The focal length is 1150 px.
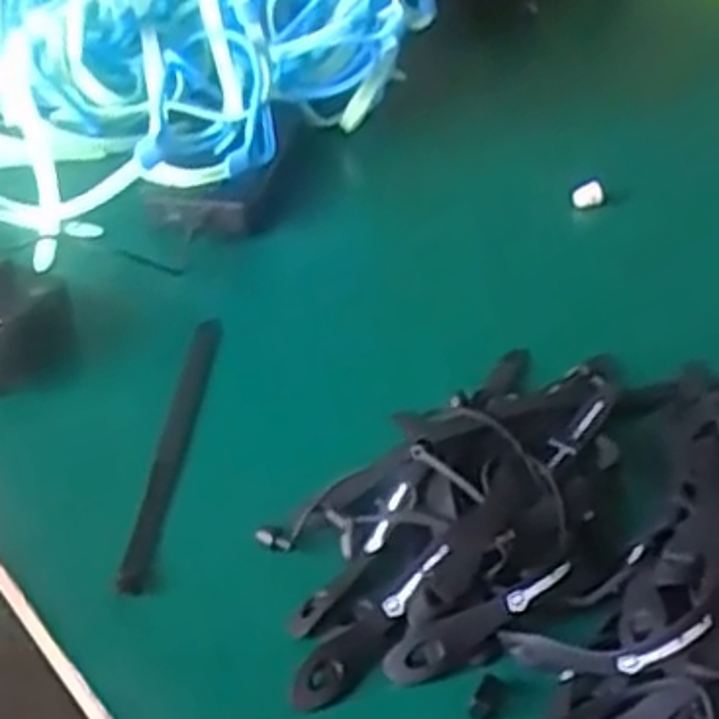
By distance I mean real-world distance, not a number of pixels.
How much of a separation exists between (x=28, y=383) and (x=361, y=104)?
1.167ft

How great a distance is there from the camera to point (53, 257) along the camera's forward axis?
67.2 cm

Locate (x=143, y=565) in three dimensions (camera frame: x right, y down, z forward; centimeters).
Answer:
(-9.1, 8.7, 47.6)

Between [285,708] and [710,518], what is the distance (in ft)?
0.613

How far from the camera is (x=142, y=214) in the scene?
71.4 cm

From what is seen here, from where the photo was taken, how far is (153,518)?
50.0 cm

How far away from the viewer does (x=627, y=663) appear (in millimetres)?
414

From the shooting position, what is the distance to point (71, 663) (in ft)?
1.415

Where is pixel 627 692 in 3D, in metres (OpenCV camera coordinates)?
(0.093, 0.118, 0.418)

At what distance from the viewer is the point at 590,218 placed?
2.535ft

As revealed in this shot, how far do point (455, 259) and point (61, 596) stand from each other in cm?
39.3

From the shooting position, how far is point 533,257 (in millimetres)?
764

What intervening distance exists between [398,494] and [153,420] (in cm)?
13.4

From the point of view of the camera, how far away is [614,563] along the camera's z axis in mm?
475

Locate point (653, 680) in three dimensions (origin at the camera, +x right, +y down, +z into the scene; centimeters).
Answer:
(10.1, 11.3, 41.6)

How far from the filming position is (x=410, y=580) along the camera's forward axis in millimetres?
461

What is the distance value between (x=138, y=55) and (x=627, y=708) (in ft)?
1.825
